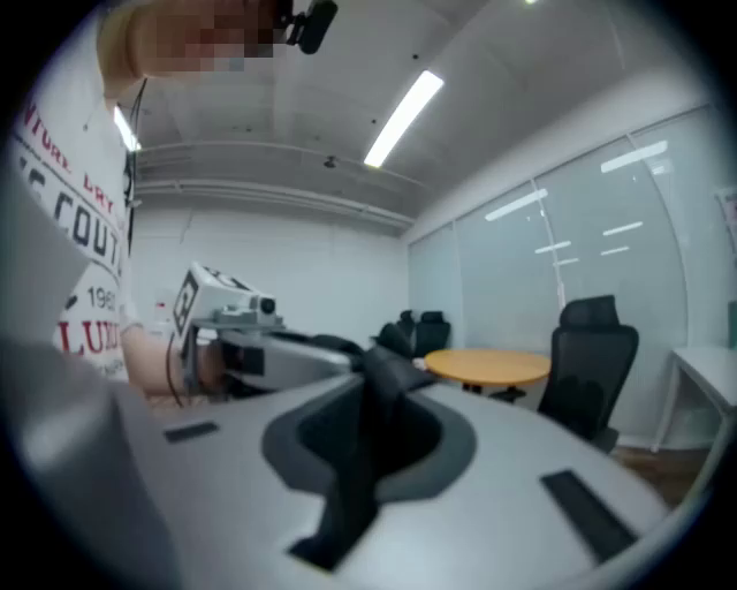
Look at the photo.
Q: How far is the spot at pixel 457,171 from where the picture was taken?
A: 6.7 feet
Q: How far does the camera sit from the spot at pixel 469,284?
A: 6.2 feet
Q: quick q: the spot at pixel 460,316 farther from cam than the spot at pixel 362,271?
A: no
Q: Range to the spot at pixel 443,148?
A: 7.2 feet
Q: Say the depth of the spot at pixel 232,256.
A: 7.0 feet
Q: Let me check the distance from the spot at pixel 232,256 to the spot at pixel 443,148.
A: 12.0 feet
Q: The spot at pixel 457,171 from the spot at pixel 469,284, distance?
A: 5.3 feet
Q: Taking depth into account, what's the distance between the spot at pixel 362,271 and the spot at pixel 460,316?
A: 5.4 feet
